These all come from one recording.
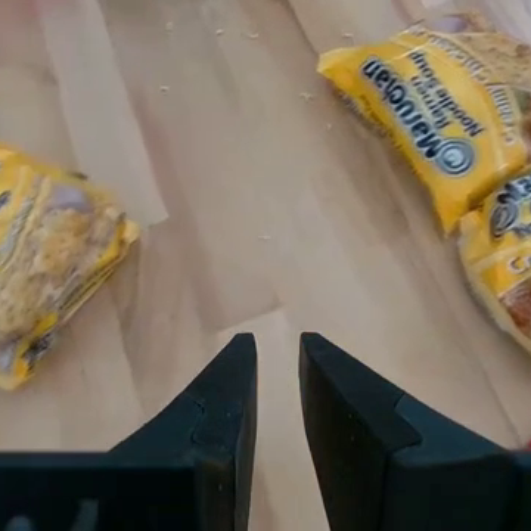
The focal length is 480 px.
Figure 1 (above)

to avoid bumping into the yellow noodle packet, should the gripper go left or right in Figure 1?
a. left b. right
b
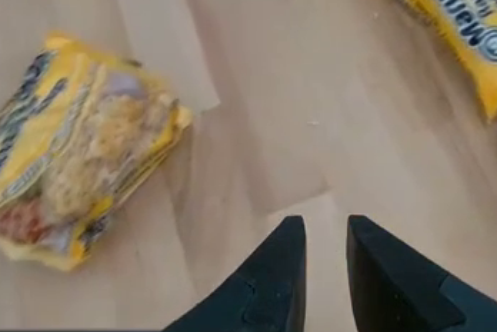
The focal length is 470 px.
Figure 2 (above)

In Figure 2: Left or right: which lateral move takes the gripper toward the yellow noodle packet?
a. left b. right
a
